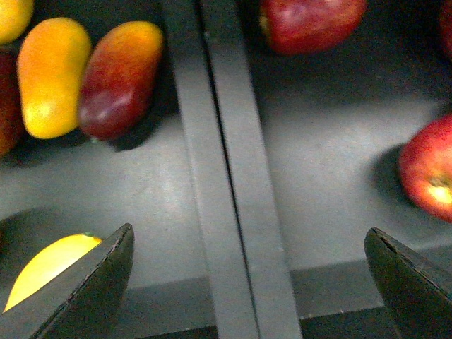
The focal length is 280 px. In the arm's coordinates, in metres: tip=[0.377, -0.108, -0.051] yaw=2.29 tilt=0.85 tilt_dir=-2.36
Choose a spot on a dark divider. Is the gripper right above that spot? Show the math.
Dark divider: at (219, 169)
Where the gripper would land: (246, 249)
Error right in the image ≈ -0.018 m
Error up in the image ≈ 0.054 m
Image right, in the arm's axes = (cos(yaw), sin(yaw)) = (cos(2.29), sin(2.29)) = (-0.659, 0.752)
Image up, in the arm's axes = (-sin(yaw), cos(yaw)) = (-0.752, -0.659)
Move = error right × image right + error up × image up = -0.018 × (-0.659, 0.752) + 0.054 × (-0.752, -0.659) = (-0.029, -0.049) m
Target = tip + move = (0.377, -0.108) + (-0.029, -0.049) = (0.348, -0.157) m
Length of the move = √((-0.029)² + (-0.049)²) = 0.057 m
Lined up (within 0.02 m)? 0.057 ≥ 0.02, so no
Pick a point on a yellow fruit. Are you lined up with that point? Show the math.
Yellow fruit: at (46, 265)
Where the gripper would land: (246, 249)
Error right in the image ≈ -0.154 m
Error up in the image ≈ -0.012 m
Image right, in the arm's axes = (cos(yaw), sin(yaw)) = (cos(2.29), sin(2.29)) = (-0.659, 0.752)
Image up, in the arm's axes = (-sin(yaw), cos(yaw)) = (-0.752, -0.659)
Move = error right × image right + error up × image up = -0.154 × (-0.659, 0.752) + (-0.012) × (-0.752, -0.659) = (0.111, -0.108) m
Target = tip + move = (0.377, -0.108) + (0.111, -0.108) = (0.488, -0.216) m
Length of the move = √(0.111² + (-0.108)²) = 0.155 m
Lined up (within 0.02 m)? 0.155 ≥ 0.02, so no
